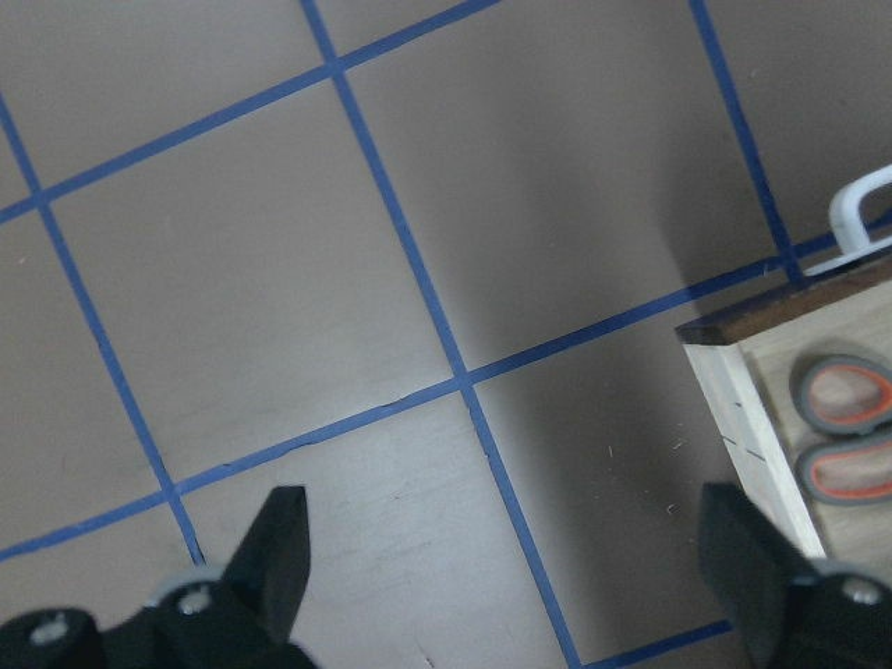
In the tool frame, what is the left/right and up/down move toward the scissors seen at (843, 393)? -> right 0.178 m, then down 0.026 m
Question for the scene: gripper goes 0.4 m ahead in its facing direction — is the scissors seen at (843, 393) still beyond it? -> no
